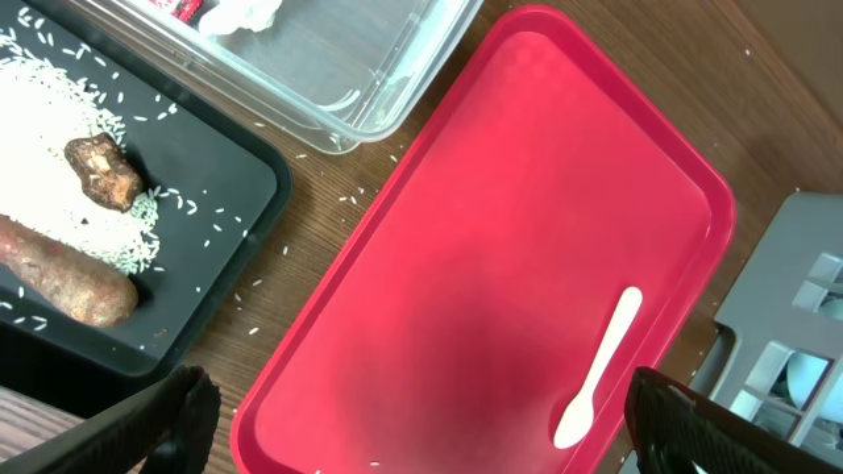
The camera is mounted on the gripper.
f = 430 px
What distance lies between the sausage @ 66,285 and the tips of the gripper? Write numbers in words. Twenty-four centimetres
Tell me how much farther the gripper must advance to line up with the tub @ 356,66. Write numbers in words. Twenty-five centimetres
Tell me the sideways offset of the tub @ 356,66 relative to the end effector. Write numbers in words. Left by five centimetres
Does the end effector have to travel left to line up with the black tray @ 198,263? Yes
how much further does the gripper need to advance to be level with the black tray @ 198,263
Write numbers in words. Seventeen centimetres
